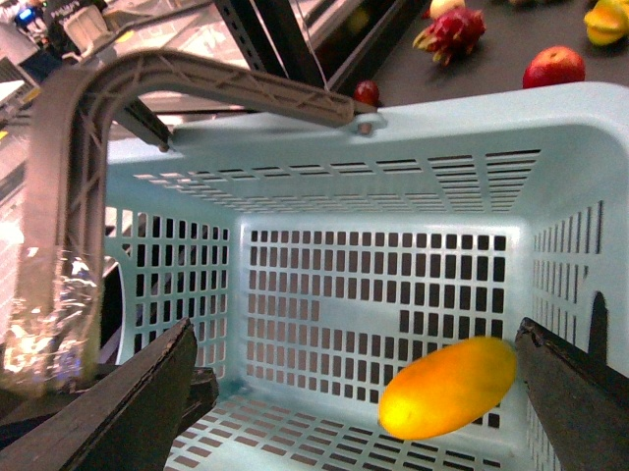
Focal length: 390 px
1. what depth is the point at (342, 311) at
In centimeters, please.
41.2 cm
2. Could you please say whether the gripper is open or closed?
The gripper is open, with its two fingers spread apart.
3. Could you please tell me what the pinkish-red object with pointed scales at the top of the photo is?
It looks like a dragon fruit.
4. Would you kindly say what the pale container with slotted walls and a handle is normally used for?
It is a basket, normally used for holding and carrying items such as fruit or shopping.
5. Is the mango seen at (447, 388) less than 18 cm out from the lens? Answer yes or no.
No
